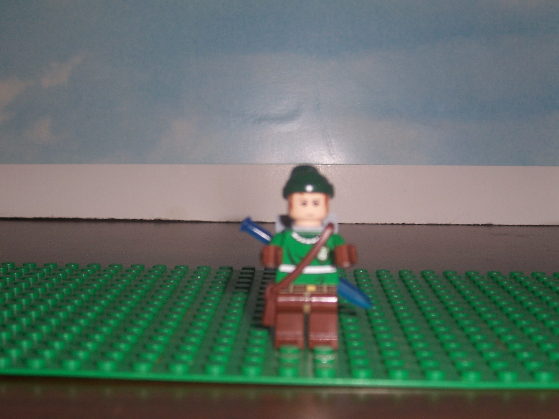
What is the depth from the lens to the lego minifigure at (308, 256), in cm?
20.7
